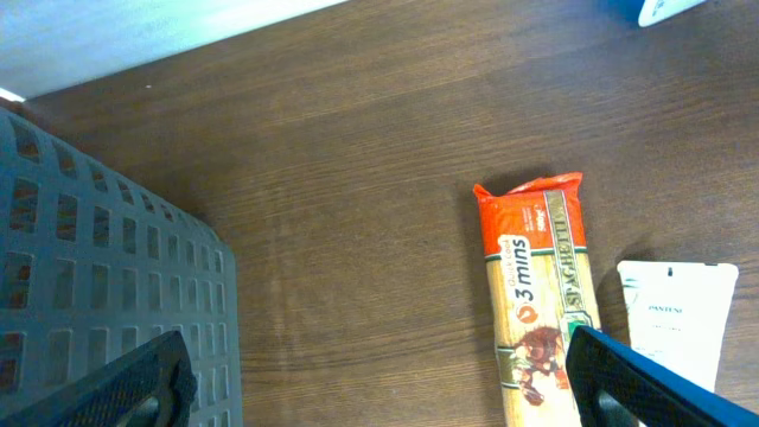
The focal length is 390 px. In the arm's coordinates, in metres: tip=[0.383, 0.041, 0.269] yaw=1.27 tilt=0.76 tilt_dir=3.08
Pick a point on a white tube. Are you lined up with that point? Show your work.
White tube: at (678, 292)
Where the gripper would land if lowered straight down: (444, 331)
Offset right in the picture ≈ 0.182 m
Offset up in the picture ≈ 0.031 m
Picture right, in the arm's axes = (cos(yaw), sin(yaw)) = (cos(1.27), sin(1.27)) = (0.296, 0.955)
Picture up, in the arm's axes = (-sin(yaw), cos(yaw)) = (-0.955, 0.296)
Move = offset right * picture right + offset up * picture up = 0.182 * (0.296, 0.955) + 0.031 * (-0.955, 0.296) = (0.024, 0.183) m
Goal = tip + move = (0.383, 0.041) + (0.024, 0.183) = (0.407, 0.224) m
Distance to move = sqrt(0.024^2 + 0.183^2) = 0.185 m
Lined up (within 0.02 m)? 0.185 >= 0.02, so no
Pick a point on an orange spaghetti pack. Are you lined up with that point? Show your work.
Orange spaghetti pack: at (534, 231)
Where the gripper would land if lowered straight down: (444, 331)
Offset right in the picture ≈ 0.080 m
Offset up in the picture ≈ 0.082 m
Picture right, in the arm's axes = (cos(yaw), sin(yaw)) = (cos(1.27), sin(1.27)) = (0.296, 0.955)
Picture up, in the arm's axes = (-sin(yaw), cos(yaw)) = (-0.955, 0.296)
Move = offset right * picture right + offset up * picture up = 0.080 * (0.296, 0.955) + 0.082 * (-0.955, 0.296) = (-0.055, 0.101) m
Goal = tip + move = (0.383, 0.041) + (-0.055, 0.101) = (0.328, 0.142) m
Distance to move = sqrt((-0.055)^2 + 0.101^2) = 0.115 m
Lined up (within 0.02 m)? 0.115 >= 0.02, so no
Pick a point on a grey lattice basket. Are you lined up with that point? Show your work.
Grey lattice basket: at (120, 266)
Where the gripper would land if lowered straight down: (444, 331)
Offset right in the picture ≈ -0.182 m
Offset up in the picture ≈ 0.038 m
Picture right, in the arm's axes = (cos(yaw), sin(yaw)) = (cos(1.27), sin(1.27)) = (0.296, 0.955)
Picture up, in the arm's axes = (-sin(yaw), cos(yaw)) = (-0.955, 0.296)
Move = offset right * picture right + offset up * picture up = -0.182 * (0.296, 0.955) + 0.038 * (-0.955, 0.296) = (-0.090, -0.163) m
Goal = tip + move = (0.383, 0.041) + (-0.090, -0.163) = (0.293, -0.122) m
Distance to move = sqrt((-0.090)^2 + (-0.163)^2) = 0.186 m
Lined up (within 0.02 m)? 0.186 >= 0.02, so no
